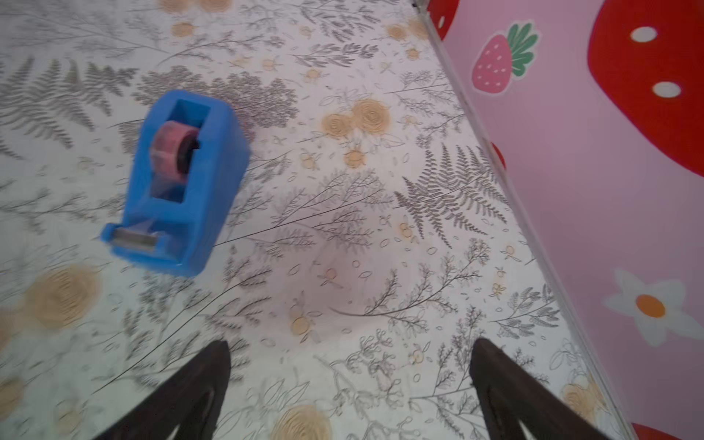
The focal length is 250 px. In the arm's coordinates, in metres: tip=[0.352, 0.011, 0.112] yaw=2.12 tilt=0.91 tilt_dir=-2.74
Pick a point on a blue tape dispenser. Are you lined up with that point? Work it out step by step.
Blue tape dispenser: at (183, 183)
Where the gripper would land if lowered vertically: (324, 347)
Gap right in the picture ~ -0.106 m
Gap up in the picture ~ 0.097 m
Picture right, in the arm's axes = (cos(yaw), sin(yaw)) = (cos(2.12), sin(2.12)) = (-0.522, 0.853)
Picture up, in the arm's axes = (-sin(yaw), cos(yaw)) = (-0.853, -0.522)
Move = gap right * picture right + gap up * picture up = -0.106 * (-0.522, 0.853) + 0.097 * (-0.853, -0.522) = (-0.027, -0.141) m
Target = tip + move = (0.352, 0.011) + (-0.027, -0.141) = (0.325, -0.130) m
Length of the move = sqrt((-0.027)**2 + (-0.141)**2) = 0.144 m
Lined up (within 0.02 m)? 0.144 >= 0.02, so no
